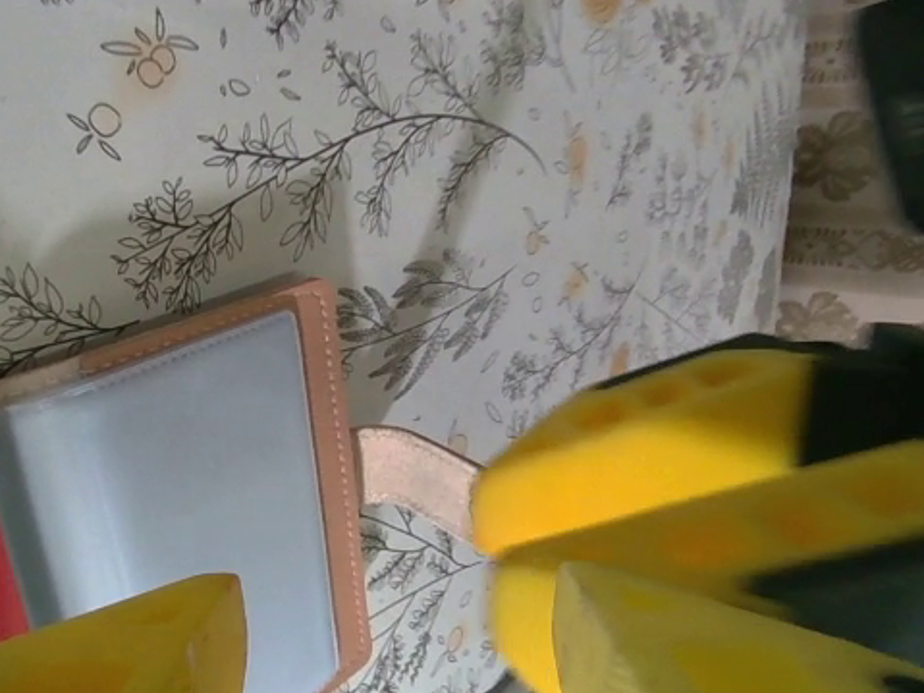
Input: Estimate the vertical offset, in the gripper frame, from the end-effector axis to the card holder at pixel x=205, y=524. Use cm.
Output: It's 2.4 cm down in the gripper's frame.
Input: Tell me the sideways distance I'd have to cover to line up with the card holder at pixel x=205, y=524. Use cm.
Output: Roughly 3.7 cm left.
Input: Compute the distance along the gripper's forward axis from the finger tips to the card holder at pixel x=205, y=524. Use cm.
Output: 4.3 cm.
